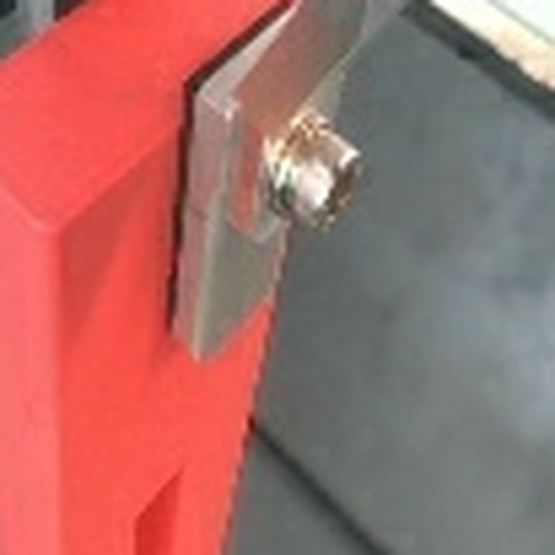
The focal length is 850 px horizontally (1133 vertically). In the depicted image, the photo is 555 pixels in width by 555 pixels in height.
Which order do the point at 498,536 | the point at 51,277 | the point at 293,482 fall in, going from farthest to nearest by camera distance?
1. the point at 293,482
2. the point at 498,536
3. the point at 51,277

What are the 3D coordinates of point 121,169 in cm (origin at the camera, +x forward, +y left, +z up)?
(11.8, 2.2, 1.1)

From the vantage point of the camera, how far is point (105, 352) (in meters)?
0.14

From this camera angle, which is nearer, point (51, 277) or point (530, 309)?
point (51, 277)

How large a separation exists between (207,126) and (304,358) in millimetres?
415

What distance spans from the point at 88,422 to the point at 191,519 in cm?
7.6

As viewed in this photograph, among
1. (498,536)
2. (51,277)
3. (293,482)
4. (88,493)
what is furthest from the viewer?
(293,482)

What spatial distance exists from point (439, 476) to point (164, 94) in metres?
0.41

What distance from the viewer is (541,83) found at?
511 mm

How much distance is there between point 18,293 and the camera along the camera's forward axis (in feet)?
0.40

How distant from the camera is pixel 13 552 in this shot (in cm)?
16.9

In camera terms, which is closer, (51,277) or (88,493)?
(51,277)

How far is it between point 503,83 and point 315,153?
1.370ft

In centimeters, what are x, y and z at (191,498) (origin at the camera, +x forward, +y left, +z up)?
(20.4, 2.1, -4.0)

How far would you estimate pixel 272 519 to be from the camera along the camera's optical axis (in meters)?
0.51

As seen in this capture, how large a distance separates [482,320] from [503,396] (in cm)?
3.4

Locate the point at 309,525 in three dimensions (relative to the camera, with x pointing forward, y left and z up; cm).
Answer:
(51.3, -1.9, -11.2)

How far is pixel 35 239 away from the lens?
0.367 feet

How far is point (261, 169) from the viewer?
12.2 centimetres

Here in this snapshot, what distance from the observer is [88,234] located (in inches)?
4.57

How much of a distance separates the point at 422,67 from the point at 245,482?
20.8 centimetres

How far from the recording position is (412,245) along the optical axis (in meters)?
0.52

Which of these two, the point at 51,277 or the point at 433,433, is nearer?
the point at 51,277
